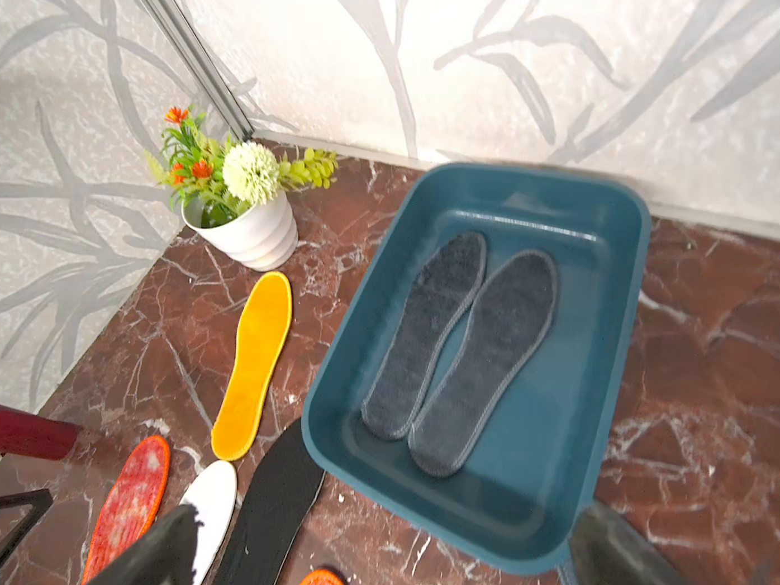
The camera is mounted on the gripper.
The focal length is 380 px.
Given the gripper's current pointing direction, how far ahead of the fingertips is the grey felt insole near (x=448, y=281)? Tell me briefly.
0.350 m along the approach axis.
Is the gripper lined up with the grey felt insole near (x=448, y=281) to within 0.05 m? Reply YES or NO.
NO
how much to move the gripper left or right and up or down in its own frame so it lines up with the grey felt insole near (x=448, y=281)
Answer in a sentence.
The gripper should go 0.075 m to the right and 0.087 m down.
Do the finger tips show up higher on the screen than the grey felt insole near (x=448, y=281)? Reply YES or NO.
NO.
